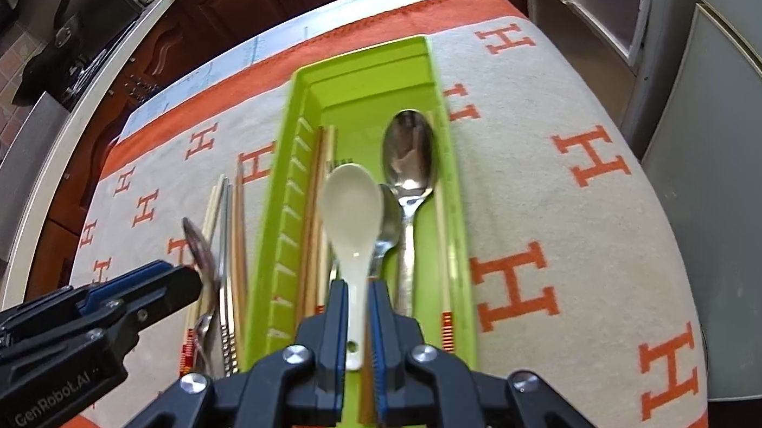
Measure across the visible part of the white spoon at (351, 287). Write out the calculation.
True span ≈ 12.5 cm
Edges: (351, 163), (351, 370)
Span in the image = 370 - 163 = 207 px
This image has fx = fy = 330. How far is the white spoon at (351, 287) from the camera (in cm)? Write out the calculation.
Depth = focal length · true span / span in the image = 330 · 12.5 / 207 = 19.9 cm
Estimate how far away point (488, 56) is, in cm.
26.1
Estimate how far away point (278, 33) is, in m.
0.44
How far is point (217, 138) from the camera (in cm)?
34.8
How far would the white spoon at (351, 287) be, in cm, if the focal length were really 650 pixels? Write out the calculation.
Depth = focal length · true span / span in the image = 650 · 12.5 / 207 = 39.3 cm
